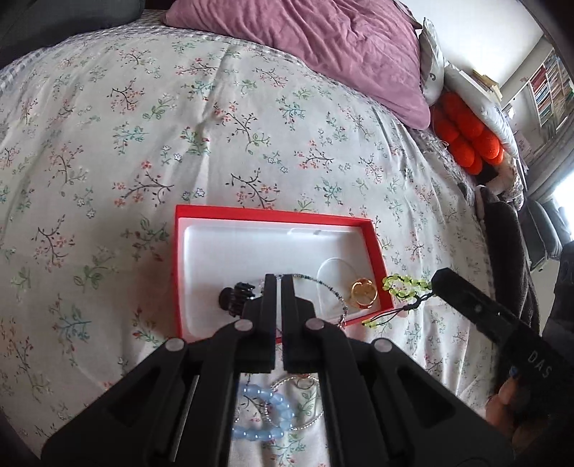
Find out if point (187, 198) is farther than 0.4 m from the camera No
Find out if point (287, 413) is farther than 0.06 m from the camera Yes
Find out if point (399, 85) is farther than 0.2 m from the camera Yes
Find out if point (349, 264) is farther than 0.1 m from the camera Yes
Find out if point (175, 196) is farther than 0.09 m from the camera Yes
Find out if point (208, 254) is farther than 0.3 m from the camera No
What's the depth to point (234, 336)? 0.071 m
